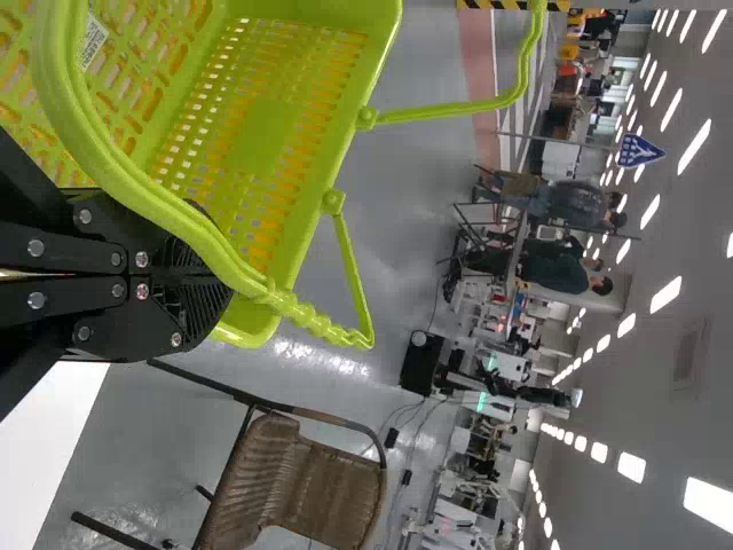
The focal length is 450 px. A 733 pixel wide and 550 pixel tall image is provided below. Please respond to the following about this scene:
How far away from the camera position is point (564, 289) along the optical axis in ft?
16.896

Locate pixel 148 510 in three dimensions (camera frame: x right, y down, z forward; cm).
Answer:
(-79.8, 85.4, 159.9)

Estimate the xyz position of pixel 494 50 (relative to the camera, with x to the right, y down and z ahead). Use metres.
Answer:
(1.256, -2.275, 4.597)

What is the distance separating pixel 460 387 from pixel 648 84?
21.236 ft

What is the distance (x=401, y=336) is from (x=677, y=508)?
293.8 centimetres

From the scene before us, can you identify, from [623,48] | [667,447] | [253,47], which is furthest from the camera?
[623,48]

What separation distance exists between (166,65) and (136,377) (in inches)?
49.72

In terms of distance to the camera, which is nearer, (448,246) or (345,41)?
(345,41)

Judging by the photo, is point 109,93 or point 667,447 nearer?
point 109,93

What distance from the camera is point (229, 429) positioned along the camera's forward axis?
194.1cm

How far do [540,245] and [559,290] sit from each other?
56.5cm

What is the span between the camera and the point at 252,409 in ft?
4.578

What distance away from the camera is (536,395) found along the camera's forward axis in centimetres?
405.9

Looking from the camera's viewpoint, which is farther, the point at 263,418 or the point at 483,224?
the point at 483,224

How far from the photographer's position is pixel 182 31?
426 millimetres

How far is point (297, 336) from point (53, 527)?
48.31 inches

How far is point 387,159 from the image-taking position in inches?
114.61

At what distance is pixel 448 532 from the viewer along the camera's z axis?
21.486 ft

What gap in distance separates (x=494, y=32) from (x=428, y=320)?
3.000 meters

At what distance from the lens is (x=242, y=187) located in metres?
0.385

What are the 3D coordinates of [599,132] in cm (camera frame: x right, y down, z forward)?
(409.5, -252.4, 805.4)

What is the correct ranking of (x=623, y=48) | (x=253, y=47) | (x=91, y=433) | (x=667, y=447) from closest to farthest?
(x=253, y=47)
(x=91, y=433)
(x=667, y=447)
(x=623, y=48)

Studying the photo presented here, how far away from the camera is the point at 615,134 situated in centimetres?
796.0
